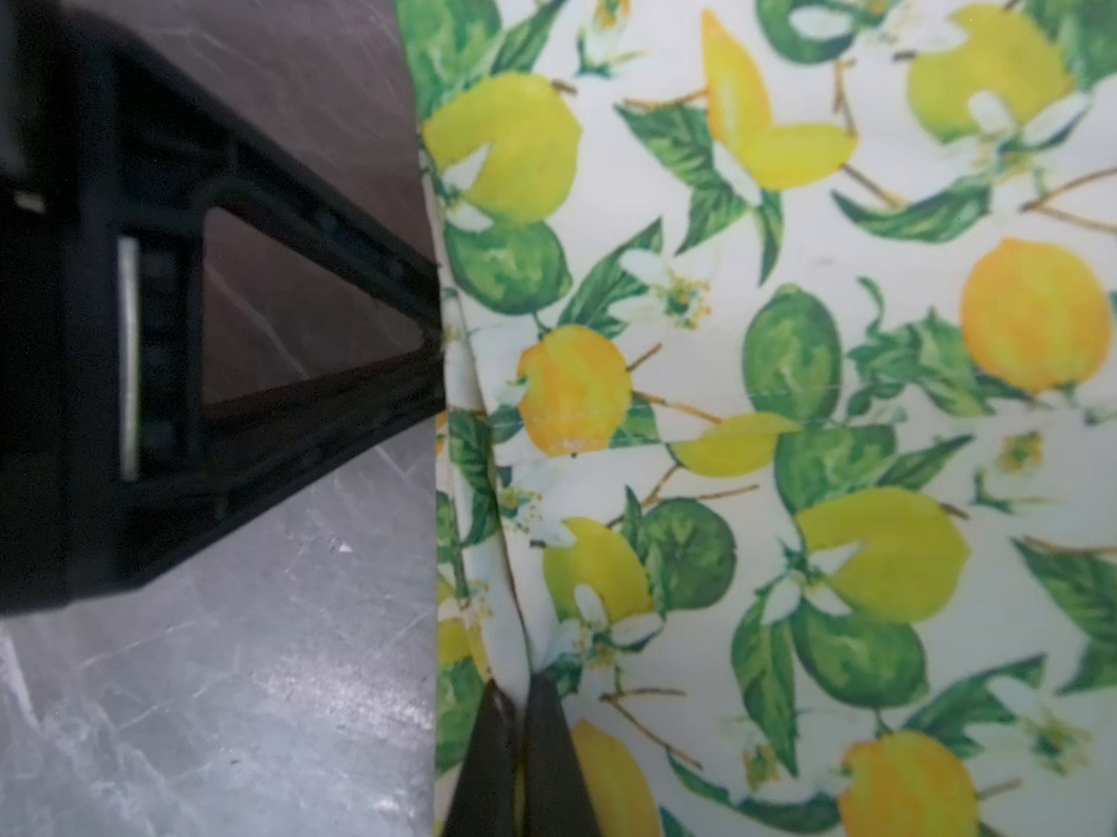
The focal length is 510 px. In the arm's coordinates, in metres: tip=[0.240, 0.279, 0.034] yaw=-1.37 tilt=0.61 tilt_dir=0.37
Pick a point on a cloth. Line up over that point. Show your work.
Cloth: pixel (848, 230)
Going straight down, the gripper lands at: (521, 683)
Offset right in the picture ~ 0.067 m
Offset up in the picture ~ 0.084 m
Picture right, in the arm's axes = (cos(yaw), sin(yaw)) = (cos(-1.37), sin(-1.37)) = (0.199, -0.980)
Picture up, in the arm's axes = (-sin(yaw), cos(yaw)) = (0.980, 0.199)
Move = offset right * picture right + offset up * picture up = 0.067 * (0.199, -0.980) + 0.084 * (0.980, 0.199) = (0.096, -0.049) m
Goal = tip + move = (0.240, 0.279) + (0.096, -0.049) = (0.336, 0.230) m
Length of the move = sqrt(0.096**2 + (-0.049)**2) = 0.108 m
Lined up before the move (within 0.02 m)? 0.108 >= 0.02, so no
